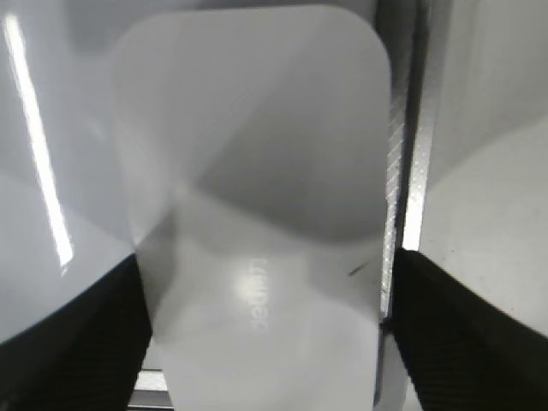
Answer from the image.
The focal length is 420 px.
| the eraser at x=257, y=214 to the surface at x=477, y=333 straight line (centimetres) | 5.3 |
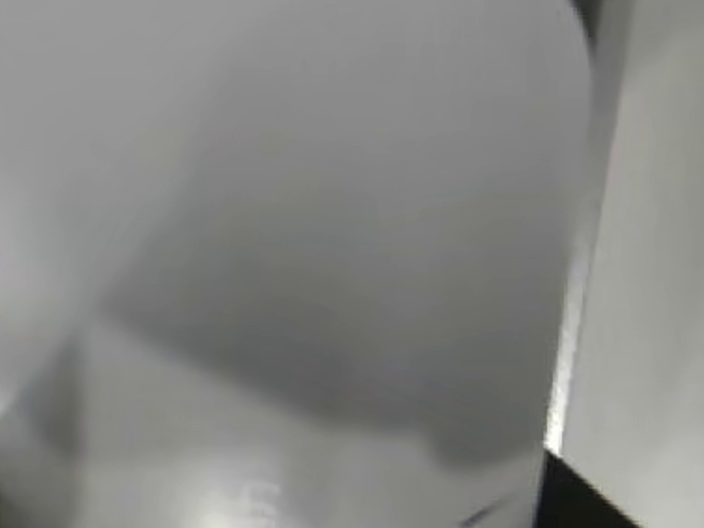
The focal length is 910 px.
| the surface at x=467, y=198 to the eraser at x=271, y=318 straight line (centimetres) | 2.4 |
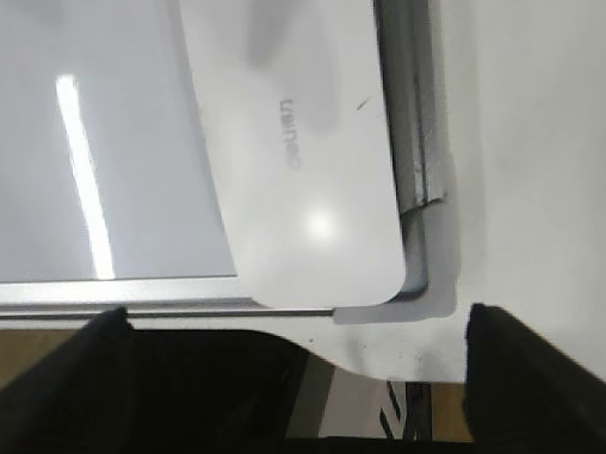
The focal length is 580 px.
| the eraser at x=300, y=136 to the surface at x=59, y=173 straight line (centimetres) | 12.3 |
